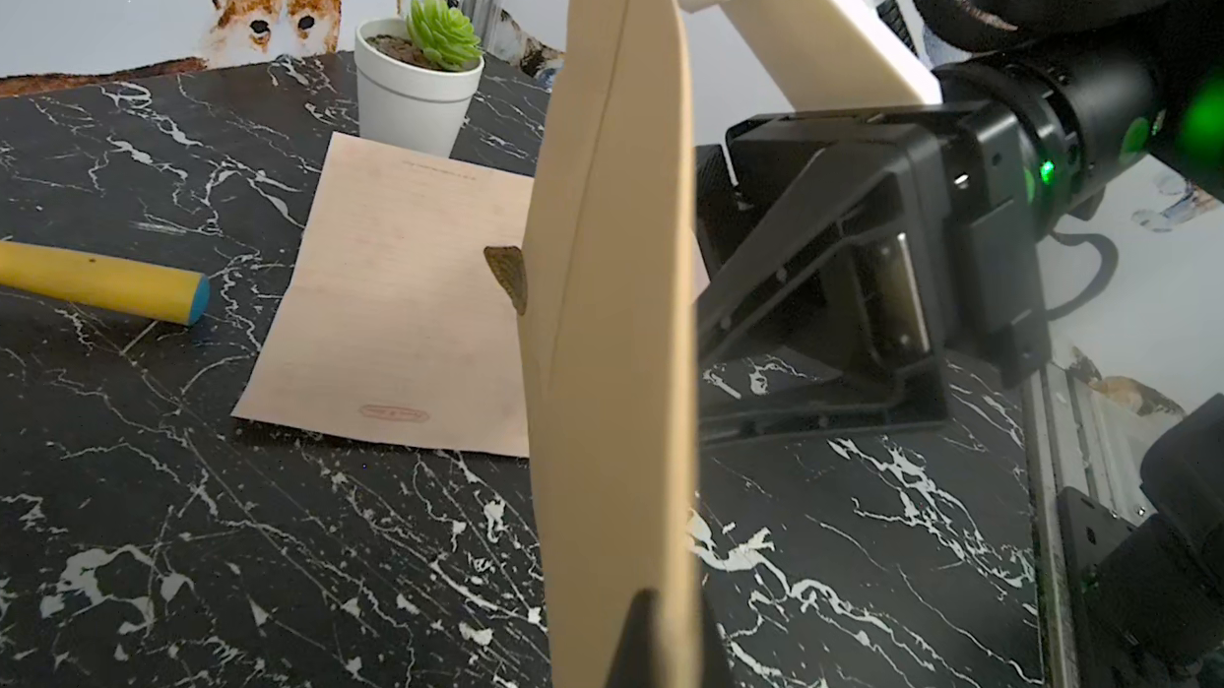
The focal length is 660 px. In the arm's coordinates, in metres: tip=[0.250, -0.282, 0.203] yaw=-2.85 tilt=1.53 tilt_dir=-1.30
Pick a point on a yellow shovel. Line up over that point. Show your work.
Yellow shovel: at (153, 291)
Spot straight below the gripper: below the image
Error right in the image ~ -0.206 m
Error up in the image ~ 0.210 m
Image right, in the arm's axes = (cos(yaw), sin(yaw)) = (cos(-2.85), sin(-2.85)) = (-0.958, -0.287)
Image up, in the arm's axes = (-sin(yaw), cos(yaw)) = (0.287, -0.958)
Move = error right * image right + error up * image up = -0.206 * (-0.958, -0.287) + 0.210 * (0.287, -0.958) = (0.258, -0.142) m
New position = tip + move = (0.250, -0.282) + (0.258, -0.142) = (0.508, -0.424) m
Length of the move = sqrt(0.258**2 + (-0.142)**2) = 0.294 m
Lined up already (within 0.02 m)? 0.294 >= 0.02, so no
